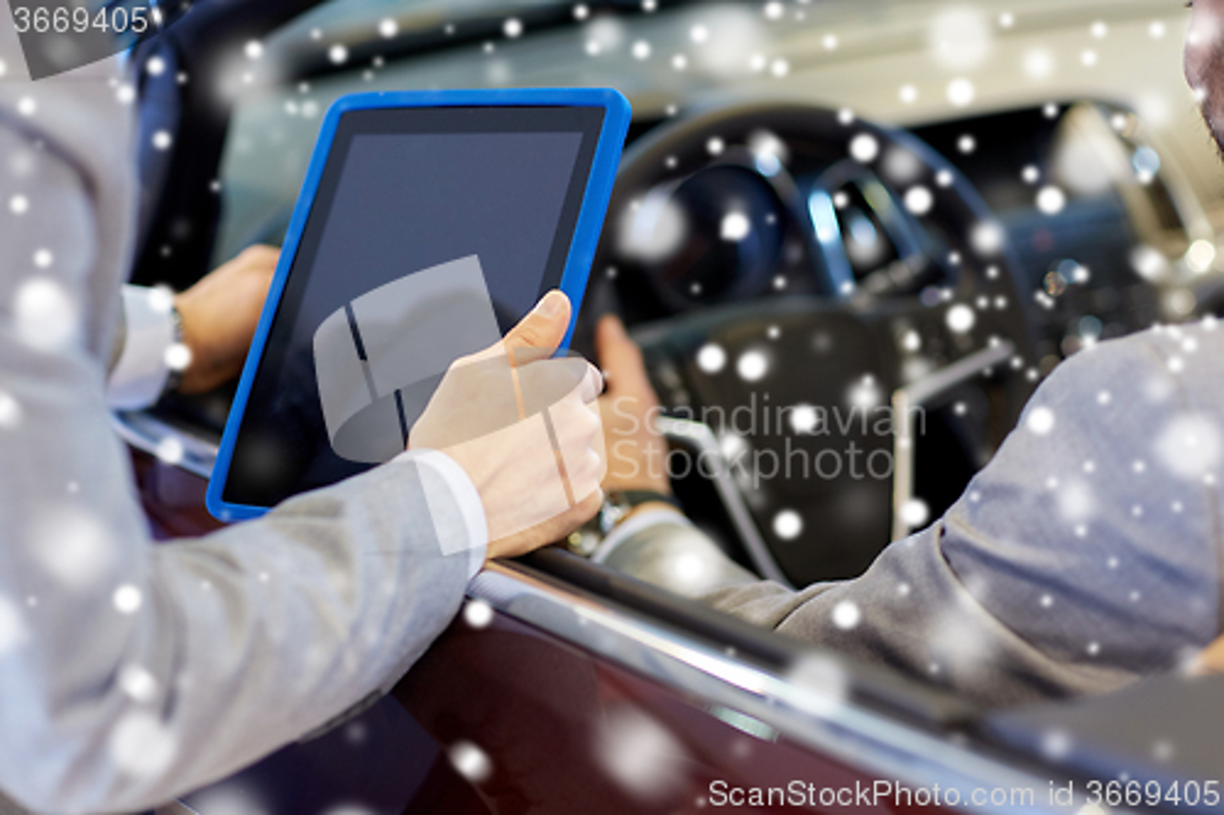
the tablet computer est. width: 15.9 cm
the tablet computer long side: 29.3 cm
object width the steering wheel: 35.2 cm
